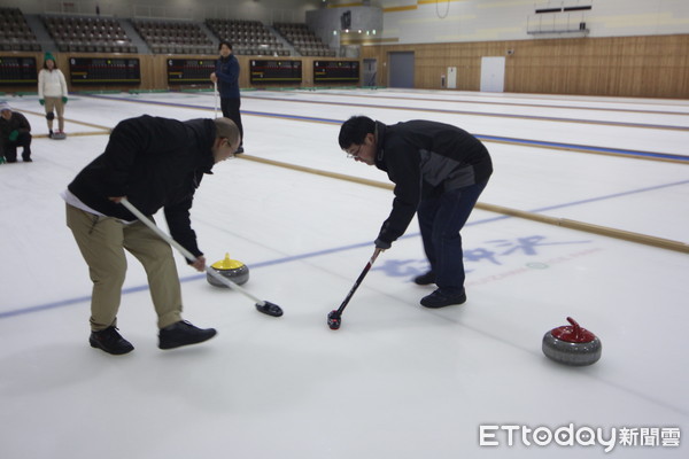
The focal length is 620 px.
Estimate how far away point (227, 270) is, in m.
4.125
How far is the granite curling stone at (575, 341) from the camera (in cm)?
305.1
